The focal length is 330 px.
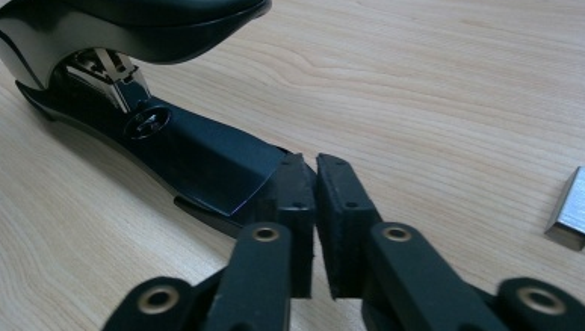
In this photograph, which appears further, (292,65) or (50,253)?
(292,65)

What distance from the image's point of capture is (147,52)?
96 millimetres

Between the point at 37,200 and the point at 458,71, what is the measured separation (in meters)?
0.264

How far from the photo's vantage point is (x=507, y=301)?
50 millimetres

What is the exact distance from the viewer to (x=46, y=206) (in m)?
0.169

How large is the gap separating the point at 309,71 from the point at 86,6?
151 mm

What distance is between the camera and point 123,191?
17.2cm

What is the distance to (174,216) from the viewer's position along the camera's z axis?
0.158m

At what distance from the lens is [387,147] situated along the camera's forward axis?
17.7 cm

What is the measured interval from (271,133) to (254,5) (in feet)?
0.370

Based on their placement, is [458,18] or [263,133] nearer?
[263,133]

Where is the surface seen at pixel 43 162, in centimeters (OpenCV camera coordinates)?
(-15.0, -0.2, 19.2)

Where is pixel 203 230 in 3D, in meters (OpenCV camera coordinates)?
(-0.041, 0.030, 0.152)

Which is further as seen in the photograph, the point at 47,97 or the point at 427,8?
the point at 427,8

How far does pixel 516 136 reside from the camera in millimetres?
175

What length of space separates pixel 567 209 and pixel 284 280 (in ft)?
0.453

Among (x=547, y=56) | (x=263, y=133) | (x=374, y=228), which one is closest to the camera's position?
(x=374, y=228)

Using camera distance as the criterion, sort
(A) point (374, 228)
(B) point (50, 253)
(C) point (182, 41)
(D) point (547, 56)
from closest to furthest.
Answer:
1. (A) point (374, 228)
2. (C) point (182, 41)
3. (B) point (50, 253)
4. (D) point (547, 56)

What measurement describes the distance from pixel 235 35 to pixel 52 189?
182 mm

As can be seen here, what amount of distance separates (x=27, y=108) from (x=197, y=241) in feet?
0.620

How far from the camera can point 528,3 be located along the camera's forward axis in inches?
10.65

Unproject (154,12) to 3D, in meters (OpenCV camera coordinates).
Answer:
(-0.037, -0.041, 0.085)

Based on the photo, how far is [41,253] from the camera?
15.1 centimetres
